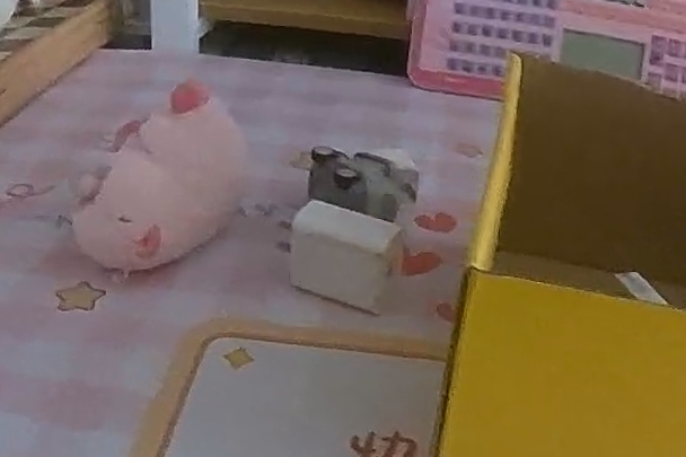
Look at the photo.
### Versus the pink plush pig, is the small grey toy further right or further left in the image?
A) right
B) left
A

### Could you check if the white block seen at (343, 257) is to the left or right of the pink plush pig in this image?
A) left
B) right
B

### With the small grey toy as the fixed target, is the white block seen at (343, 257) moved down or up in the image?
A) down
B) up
B

